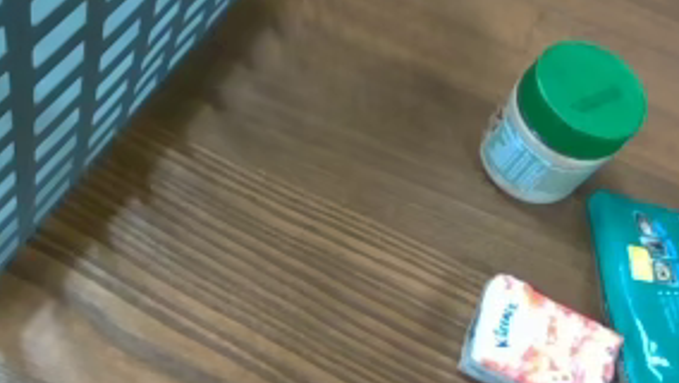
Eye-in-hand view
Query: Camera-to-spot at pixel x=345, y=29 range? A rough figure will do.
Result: 0.51 m.
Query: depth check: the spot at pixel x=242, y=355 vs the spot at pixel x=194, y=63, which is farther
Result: The spot at pixel x=194, y=63.
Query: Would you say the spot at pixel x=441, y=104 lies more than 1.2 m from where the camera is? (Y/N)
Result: N.
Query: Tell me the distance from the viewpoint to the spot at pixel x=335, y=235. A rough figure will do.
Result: 0.44 m.
